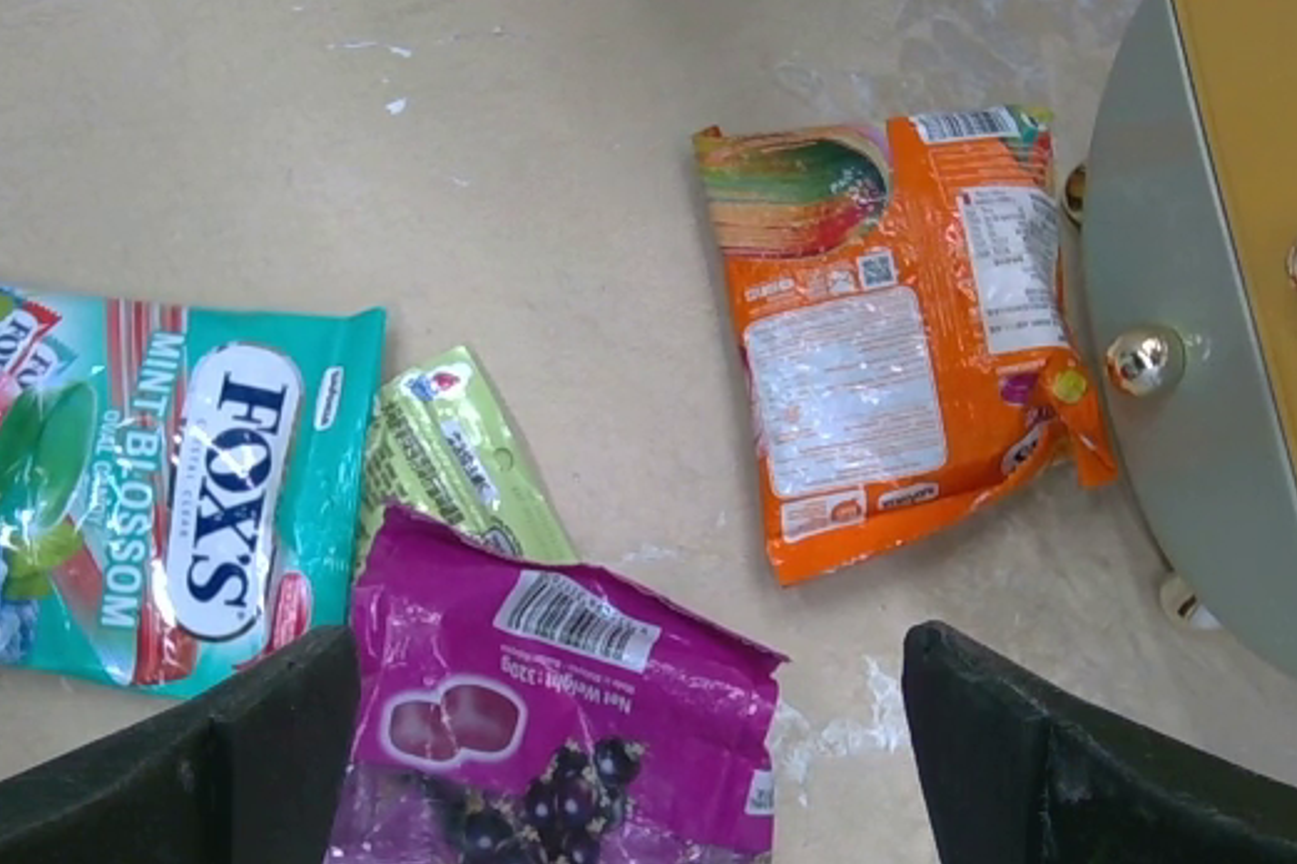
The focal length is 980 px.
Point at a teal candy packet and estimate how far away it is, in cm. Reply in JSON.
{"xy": [103, 489], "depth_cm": 29.9}
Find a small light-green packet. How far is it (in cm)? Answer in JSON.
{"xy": [446, 451], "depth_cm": 33.0}
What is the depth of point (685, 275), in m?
0.356
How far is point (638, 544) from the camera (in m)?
0.341
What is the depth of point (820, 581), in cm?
34.4
